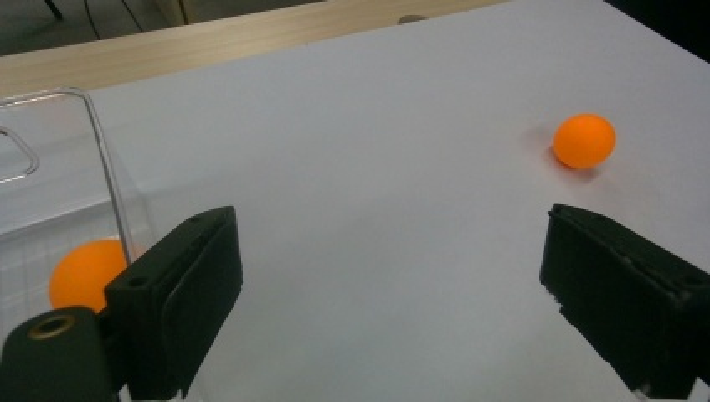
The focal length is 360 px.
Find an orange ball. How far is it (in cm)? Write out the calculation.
Location: (585, 138)
Edge pixels: (564, 121), (602, 159)
Size in the image = √((602 - 564)² + (159 - 121)²) = 54 px
Physical size ≈ 3.7 cm
Depth = focal length × physical size / size in the image = 360 × 3.7 / 54 = 24.7 cm
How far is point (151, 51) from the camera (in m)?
0.338
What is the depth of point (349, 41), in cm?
34.5
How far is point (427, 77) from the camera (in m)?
0.326
